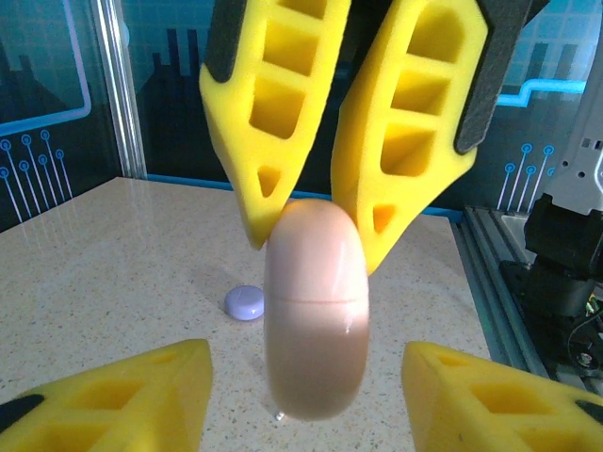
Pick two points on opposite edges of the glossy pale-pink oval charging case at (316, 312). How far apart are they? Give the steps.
True size ≈ 4.8 cm
Opposite edges: (316, 200), (316, 419)
Size in the image = 419 - 200 = 219 px
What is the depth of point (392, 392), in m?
0.333
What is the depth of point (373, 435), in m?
0.296
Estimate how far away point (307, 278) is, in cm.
7.2
